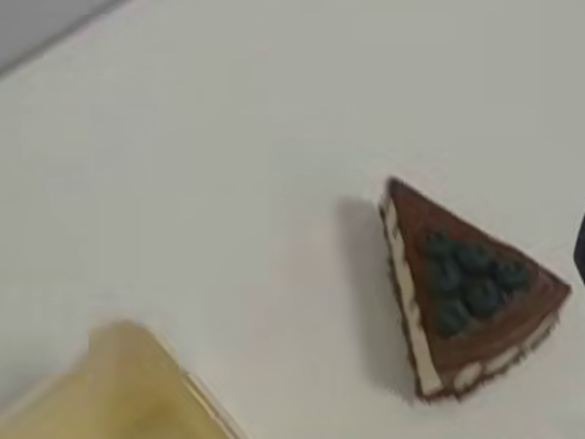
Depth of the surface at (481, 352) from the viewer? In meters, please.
0.401
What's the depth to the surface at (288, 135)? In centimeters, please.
49.9
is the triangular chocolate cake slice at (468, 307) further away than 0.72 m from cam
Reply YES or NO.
NO
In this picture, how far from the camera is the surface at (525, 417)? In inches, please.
17.2
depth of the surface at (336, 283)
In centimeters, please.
46.4
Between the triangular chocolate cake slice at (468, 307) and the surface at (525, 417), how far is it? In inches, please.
2.7
